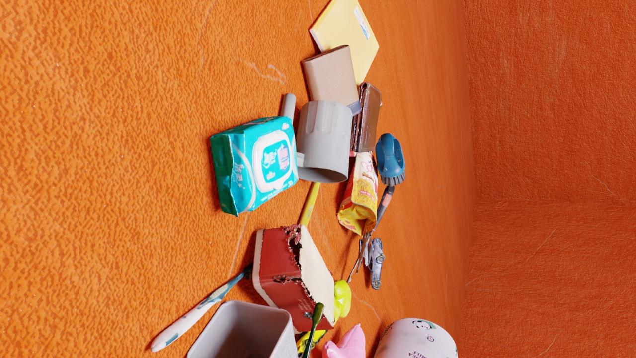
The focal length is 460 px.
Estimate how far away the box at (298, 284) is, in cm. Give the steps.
Edges: (299, 224), (299, 332)
Real size across the line of sight ≈ 14.4 cm
Size in the image = 332 - 224 = 108 px
Distance from the camera = focal length × real size / size in the image = 460 × 14.4 / 108 = 61.3 cm
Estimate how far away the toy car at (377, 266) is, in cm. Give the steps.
Edges: (376, 237), (376, 289)
Real size across the line of sight ≈ 11.4 cm
Size in the image = 289 - 237 = 52 px
Distance from the camera = focal length × real size / size in the image = 460 × 11.4 / 52 = 100.8 cm
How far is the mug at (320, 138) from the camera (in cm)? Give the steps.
Edges: (316, 100), (316, 182)
Real size across the line of sight ≈ 11.8 cm
Size in the image = 182 - 100 = 82 px
Distance from the camera = focal length × real size / size in the image = 460 × 11.8 / 82 = 66.2 cm
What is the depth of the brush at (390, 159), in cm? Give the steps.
Edges: (386, 133), (394, 185)
Real size across the line of sight ≈ 10.7 cm
Size in the image = √((394 - 386)² + (185 - 133)²) = 53 px
Distance from the camera = focal length × real size / size in the image = 460 × 10.7 / 53 = 92.9 cm
